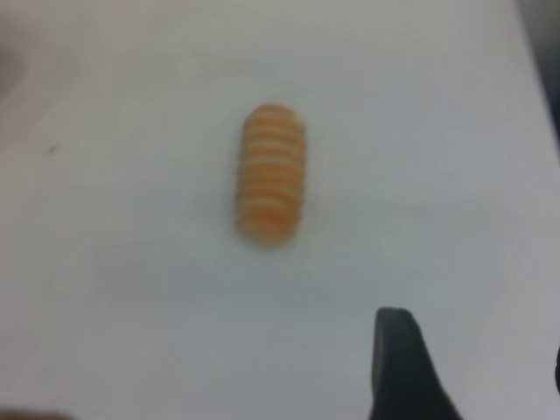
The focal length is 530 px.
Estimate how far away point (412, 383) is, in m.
0.092
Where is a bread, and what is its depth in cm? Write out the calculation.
Location: (271, 172)
Endpoints: (237, 172), (305, 177)
Size in the image = √((305 - 237)² + (177 - 172)²) = 68 px
Actual size ≈ 6.2 cm
Depth = focal length · actual size / size in the image = 530 · 6.2 / 68 = 48.3 cm
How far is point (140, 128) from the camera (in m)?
0.539
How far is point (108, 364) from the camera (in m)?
0.418
